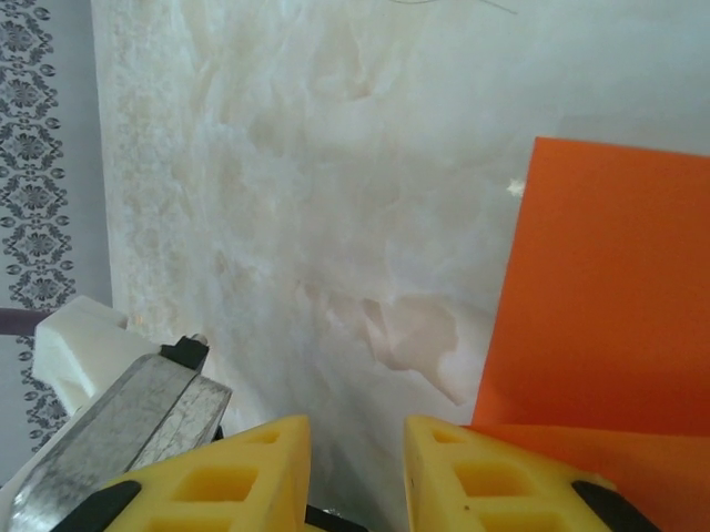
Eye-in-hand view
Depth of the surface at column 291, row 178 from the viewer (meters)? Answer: Around 0.174 m
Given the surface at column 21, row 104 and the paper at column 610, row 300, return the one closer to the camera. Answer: The paper at column 610, row 300
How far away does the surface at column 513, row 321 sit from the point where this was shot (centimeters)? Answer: Around 10.0 cm
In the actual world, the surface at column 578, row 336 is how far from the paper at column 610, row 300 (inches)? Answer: Around 0.4 in
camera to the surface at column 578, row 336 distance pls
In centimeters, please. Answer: Around 8.8 cm
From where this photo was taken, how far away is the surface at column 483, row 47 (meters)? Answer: Around 0.100 m
